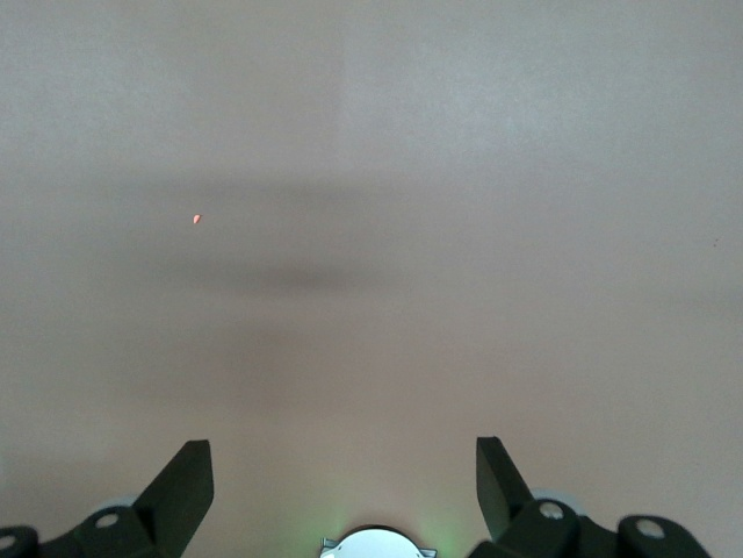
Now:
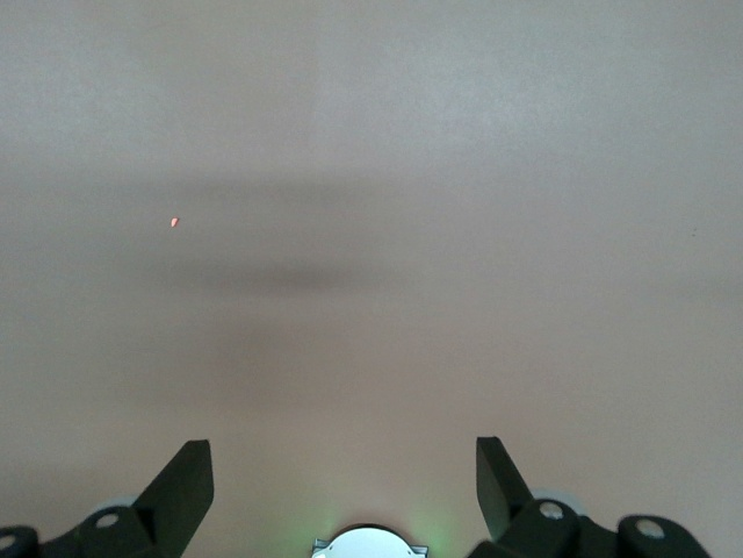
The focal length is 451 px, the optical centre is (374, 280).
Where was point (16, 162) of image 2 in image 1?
[45, 155]
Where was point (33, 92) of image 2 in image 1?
[64, 88]
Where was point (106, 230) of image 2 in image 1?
[129, 225]
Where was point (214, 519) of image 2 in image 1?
[224, 514]
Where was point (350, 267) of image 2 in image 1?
[368, 268]
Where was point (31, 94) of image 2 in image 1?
[62, 90]
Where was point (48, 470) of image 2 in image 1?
[62, 460]
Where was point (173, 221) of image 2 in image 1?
[195, 218]
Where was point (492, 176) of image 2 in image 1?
[514, 181]
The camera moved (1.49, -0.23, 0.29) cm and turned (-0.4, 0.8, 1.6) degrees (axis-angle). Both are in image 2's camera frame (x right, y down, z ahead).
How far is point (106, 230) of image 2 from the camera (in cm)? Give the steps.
In image 1: (129, 225)
Lens distortion: small
With the camera's turn undone = (129, 225) rotated by (0.4, -0.8, -1.6) degrees = (119, 228)
Parallax in x = 119 - 106 = 13 px
Pixels from centre = 119 - 374 = -255 px
Depth = (focal length * move right - pixels from centre * move ahead) / parallax = (451 * 1.49 - (-255) * 0.29) / 13 = (671.99 - (-73.95)) / 13 = 745.94 / 13 = 57.4 cm
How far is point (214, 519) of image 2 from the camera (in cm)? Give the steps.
In image 1: (224, 514)
Lens distortion: small
With the camera's turn undone = (224, 514) rotated by (0.4, -0.8, -1.6) degrees = (224, 515)
Parallax in x = 224 - 214 = 10 px
Pixels from centre = 224 - 374 = -150 px
Depth = (focal length * move right - pixels from centre * move ahead) / parallax = (451 * 1.49 - (-150) * 0.29) / 10 = (671.99 - (-43.5)) / 10 = 715.49 / 10 = 71.5 cm
